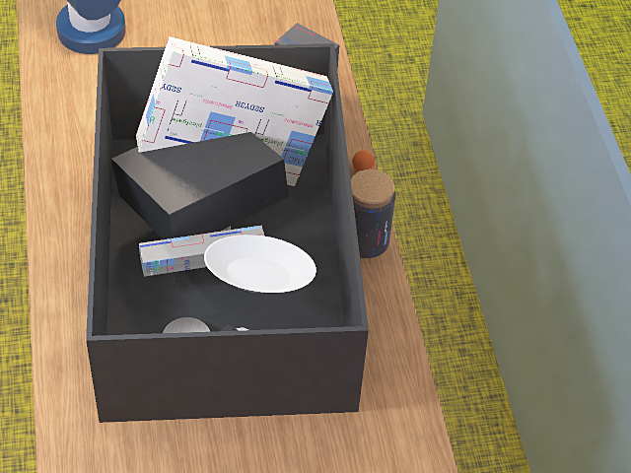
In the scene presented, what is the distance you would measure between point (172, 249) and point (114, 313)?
17.1 centimetres

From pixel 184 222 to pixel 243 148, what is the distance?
174 millimetres

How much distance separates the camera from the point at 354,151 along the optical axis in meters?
2.433

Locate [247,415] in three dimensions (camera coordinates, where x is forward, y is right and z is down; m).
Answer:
(2.066, -0.104, 0.276)

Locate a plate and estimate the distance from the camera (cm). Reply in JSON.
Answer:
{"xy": [259, 263], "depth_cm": 207.4}

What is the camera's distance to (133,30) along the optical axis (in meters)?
2.613

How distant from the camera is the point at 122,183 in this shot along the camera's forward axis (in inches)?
86.97

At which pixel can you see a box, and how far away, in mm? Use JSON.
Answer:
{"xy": [201, 183], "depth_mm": 2132}

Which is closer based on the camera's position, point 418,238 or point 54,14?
point 54,14

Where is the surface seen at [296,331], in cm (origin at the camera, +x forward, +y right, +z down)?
(190.6, -2.7, 13.6)

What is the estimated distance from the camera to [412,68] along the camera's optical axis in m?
3.493

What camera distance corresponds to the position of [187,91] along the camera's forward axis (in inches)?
85.15

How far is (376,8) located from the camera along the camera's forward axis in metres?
3.636

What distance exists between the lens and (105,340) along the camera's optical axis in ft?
6.182

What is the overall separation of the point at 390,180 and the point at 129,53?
49.4 cm

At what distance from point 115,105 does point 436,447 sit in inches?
32.69

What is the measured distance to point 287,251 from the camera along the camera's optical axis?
6.874 feet

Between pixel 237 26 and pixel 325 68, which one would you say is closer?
pixel 325 68

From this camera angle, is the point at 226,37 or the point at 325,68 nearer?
the point at 325,68
